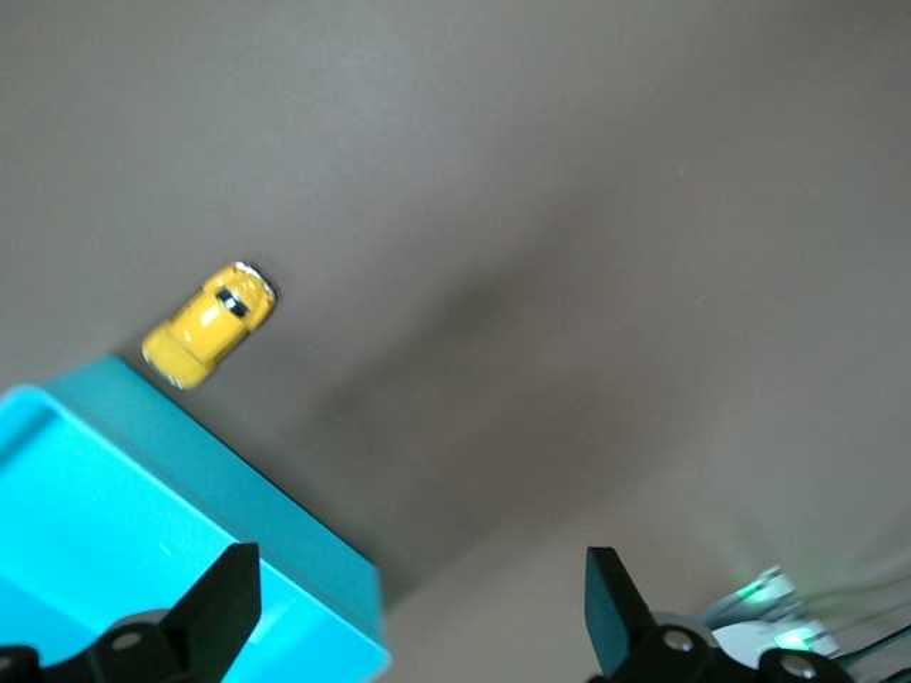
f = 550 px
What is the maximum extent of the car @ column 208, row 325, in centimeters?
Maybe 10.5 cm.
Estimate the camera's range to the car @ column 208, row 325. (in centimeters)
Close to 39.9 cm.
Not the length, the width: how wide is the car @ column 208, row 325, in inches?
Maybe 1.8 in.
